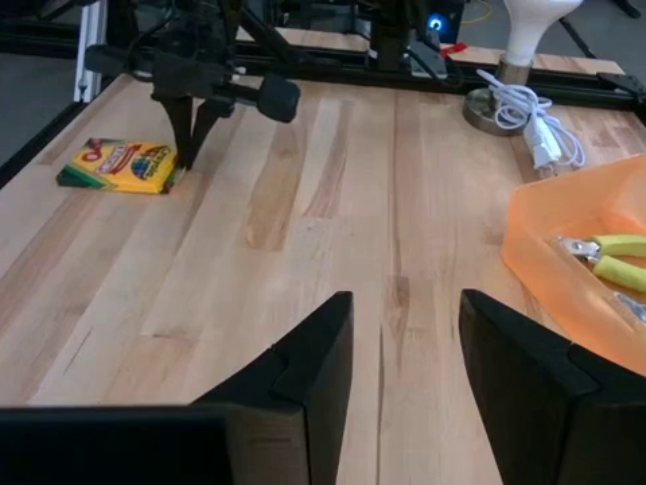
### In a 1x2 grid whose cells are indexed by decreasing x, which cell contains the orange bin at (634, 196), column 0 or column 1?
Column 0

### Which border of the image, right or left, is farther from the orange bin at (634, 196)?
Left

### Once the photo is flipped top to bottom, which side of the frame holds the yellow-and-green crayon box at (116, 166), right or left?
Left

